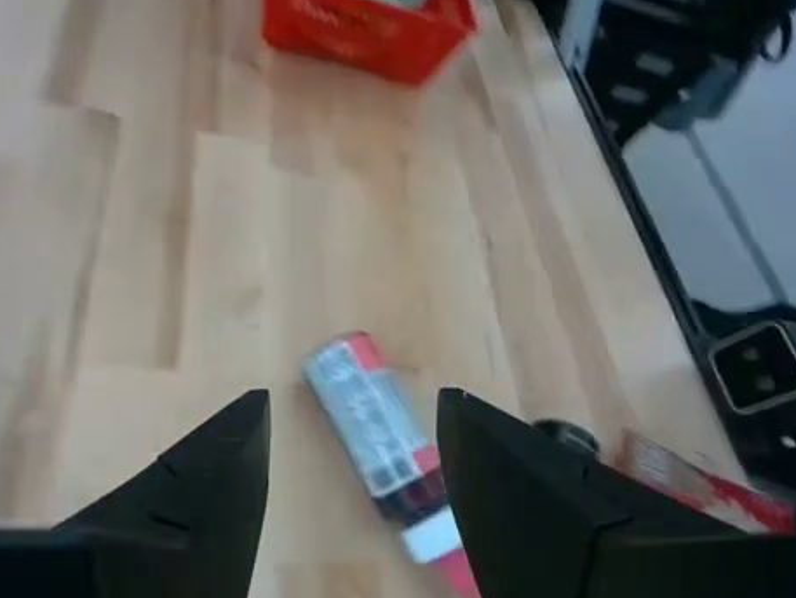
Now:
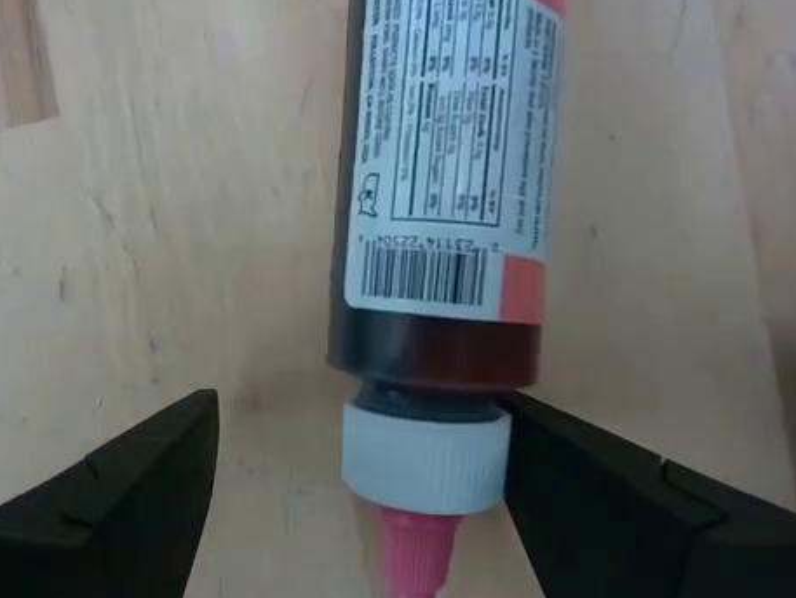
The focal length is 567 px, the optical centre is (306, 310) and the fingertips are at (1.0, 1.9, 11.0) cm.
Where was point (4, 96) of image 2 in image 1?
[157, 344]
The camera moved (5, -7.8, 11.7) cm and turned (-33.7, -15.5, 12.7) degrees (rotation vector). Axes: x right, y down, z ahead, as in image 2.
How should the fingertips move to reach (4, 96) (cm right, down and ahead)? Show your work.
Same point in image 1: (157, 344)
Lens distortion: small
Corrected for the turn = (157, 344) rotated by (33.7, 15.5, -12.7) degrees = (279, 5)
Shift in x = 279 − 4 = 275 px
Pixels from centre = 279 − 306 = -27 px
Depth = (focal length × move right − pixels from centre × move ahead) / shift = (567 × 5 − (-27) × 11.7) / 275 = (2835 − (-315.9)) / 275 = 3150.9 / 275 = 11.5 cm
Right of the camera = (x − centre x) × depth / focal length = (4 − 306) × 11.5 / 567 = -6.1 cm
Down from the camera = (y − centre y) × depth / focal length = (96 − 310) × 11.5 / 567 = -4.3 cm
Offset = (right, down, depth) − fingertips = (-6.1, -4.3, 11.5) − (1.0, 1.9, 11.0) = (-7.1, -6.2, 0.5) cm
Between the fingers? no
